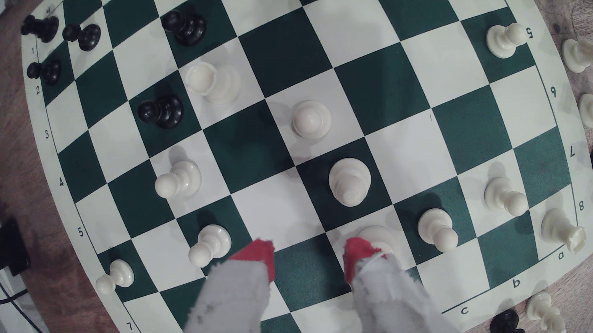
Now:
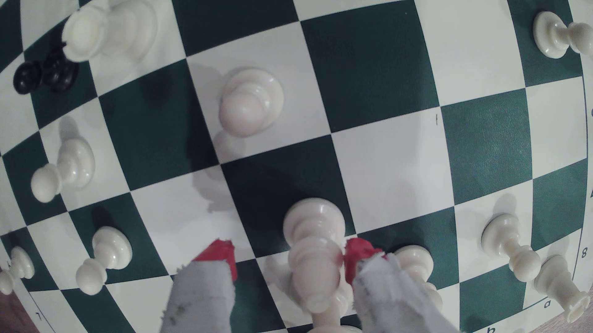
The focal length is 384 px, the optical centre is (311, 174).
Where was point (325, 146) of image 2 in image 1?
[362, 145]
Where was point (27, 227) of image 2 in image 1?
[131, 239]
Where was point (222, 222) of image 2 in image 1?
[300, 207]
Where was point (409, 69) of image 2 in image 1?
[406, 87]
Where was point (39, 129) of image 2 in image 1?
[149, 157]
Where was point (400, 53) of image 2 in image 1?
[398, 78]
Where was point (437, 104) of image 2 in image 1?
[429, 107]
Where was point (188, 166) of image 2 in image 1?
[273, 170]
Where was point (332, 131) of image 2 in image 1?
[364, 135]
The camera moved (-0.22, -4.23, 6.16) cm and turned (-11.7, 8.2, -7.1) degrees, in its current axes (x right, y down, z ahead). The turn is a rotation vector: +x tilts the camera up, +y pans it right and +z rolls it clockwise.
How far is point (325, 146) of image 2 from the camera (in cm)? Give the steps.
Match in image 1: (362, 145)
Lens distortion: small
Without the rotation = (362, 145) rotated by (11.7, -8.2, 7.1) degrees = (316, 68)
Disparity in y = 68 − 146 = -78 px
Pixels from centre = 68 − 174 = -106 px
Depth = (focal length × move down − pixels from centre × move ahead) ÷ disparity = (384 × (-4.23) − (-106) × 6.16) ÷ (-78) = (-1624.32 − (-652.96)) ÷ (-78) = -971.36 ÷ (-78) = 12.5 cm
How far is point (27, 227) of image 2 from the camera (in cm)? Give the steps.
Match in image 1: (131, 239)
Lens distortion: too large to triangulate
Depth by eye ≈ 13.2 cm
